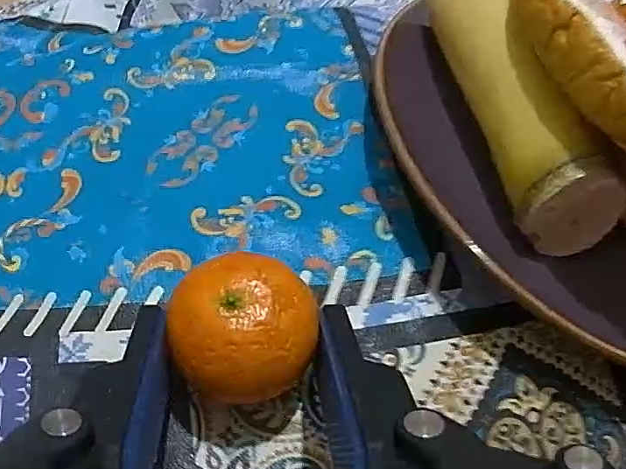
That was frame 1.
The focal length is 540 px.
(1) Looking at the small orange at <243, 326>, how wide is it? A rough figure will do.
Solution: 31 millimeters
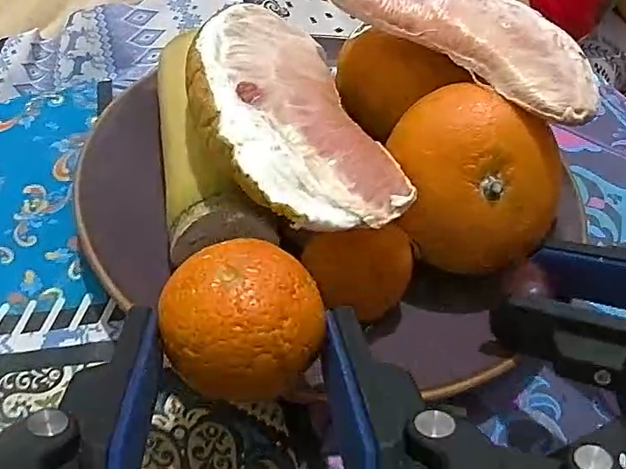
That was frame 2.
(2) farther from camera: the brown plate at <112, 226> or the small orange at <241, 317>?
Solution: the brown plate
